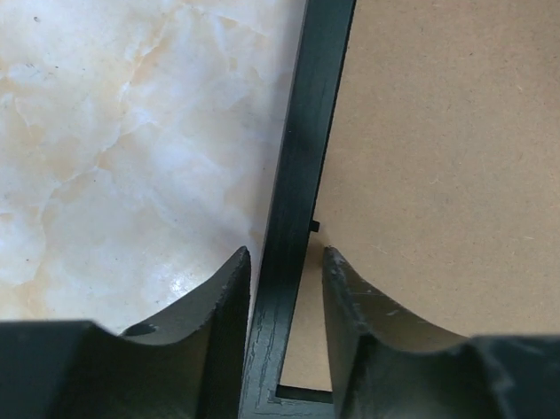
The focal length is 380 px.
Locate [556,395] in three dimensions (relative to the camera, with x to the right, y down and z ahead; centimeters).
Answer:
(2.2, 1.5, 3.0)

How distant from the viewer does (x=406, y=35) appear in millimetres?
139

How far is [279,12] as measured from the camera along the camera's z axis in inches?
5.56

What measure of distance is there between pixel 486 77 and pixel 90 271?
175mm

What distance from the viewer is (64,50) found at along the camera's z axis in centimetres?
14.0

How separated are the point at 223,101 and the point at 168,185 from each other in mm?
40

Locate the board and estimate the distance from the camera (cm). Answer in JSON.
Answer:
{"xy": [508, 155], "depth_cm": 14.9}

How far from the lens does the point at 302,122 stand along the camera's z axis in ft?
0.460

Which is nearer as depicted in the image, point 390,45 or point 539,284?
point 390,45

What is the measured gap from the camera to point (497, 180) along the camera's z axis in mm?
151

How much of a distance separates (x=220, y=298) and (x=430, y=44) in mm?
118

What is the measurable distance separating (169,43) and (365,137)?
0.081 meters

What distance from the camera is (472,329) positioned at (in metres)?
0.164

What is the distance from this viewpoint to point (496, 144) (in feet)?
0.486

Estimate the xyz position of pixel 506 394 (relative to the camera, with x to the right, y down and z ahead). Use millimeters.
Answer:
(18, 15, 31)

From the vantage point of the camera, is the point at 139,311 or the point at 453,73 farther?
the point at 139,311

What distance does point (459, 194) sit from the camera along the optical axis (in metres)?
0.152
